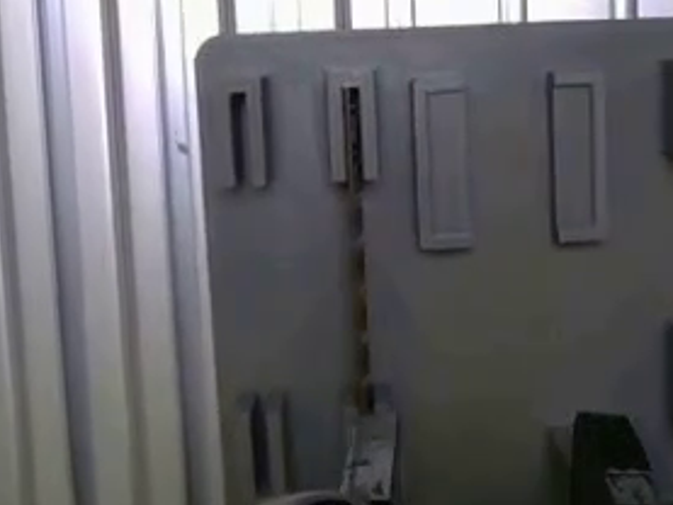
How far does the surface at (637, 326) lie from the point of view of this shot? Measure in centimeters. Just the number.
33.7
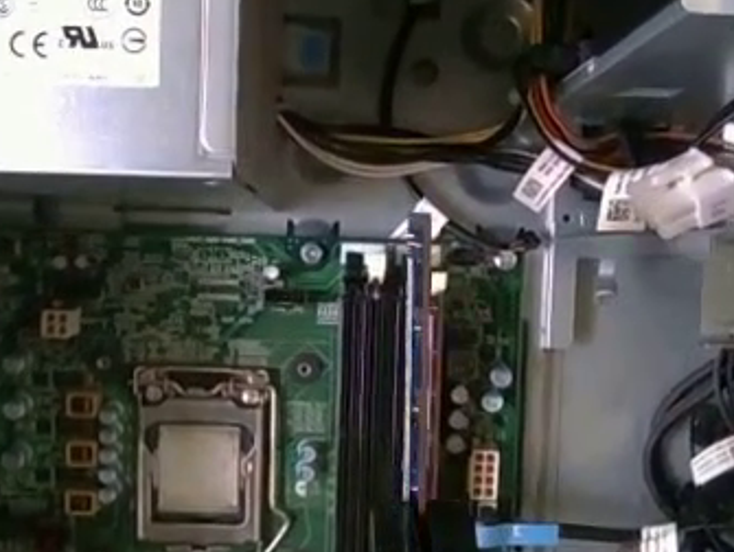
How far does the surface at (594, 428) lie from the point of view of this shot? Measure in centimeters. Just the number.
34.6
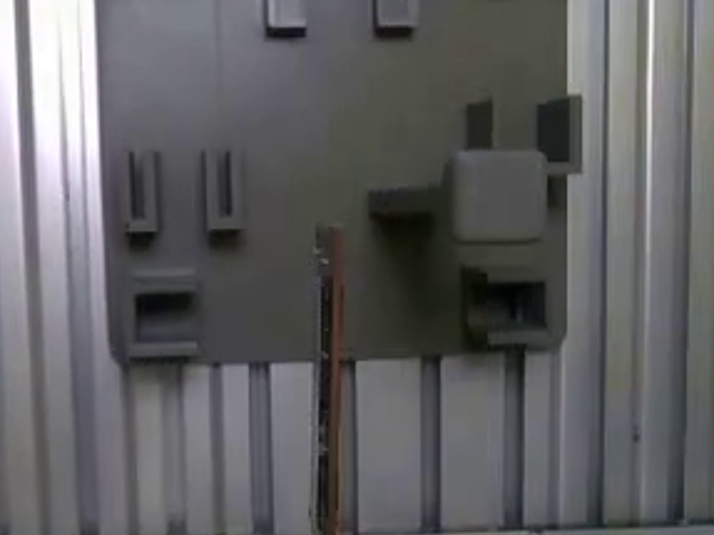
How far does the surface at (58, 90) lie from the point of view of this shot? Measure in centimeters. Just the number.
41.9
